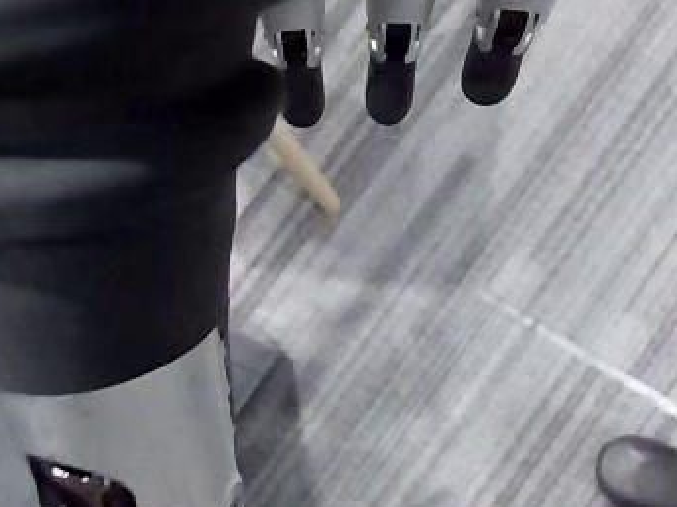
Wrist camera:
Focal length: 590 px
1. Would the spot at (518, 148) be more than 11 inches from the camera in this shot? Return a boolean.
True
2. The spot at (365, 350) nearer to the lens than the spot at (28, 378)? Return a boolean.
False
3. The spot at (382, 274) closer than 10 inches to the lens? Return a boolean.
False
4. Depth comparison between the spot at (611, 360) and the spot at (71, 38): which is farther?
The spot at (611, 360).
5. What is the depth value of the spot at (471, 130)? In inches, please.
27.2 inches.
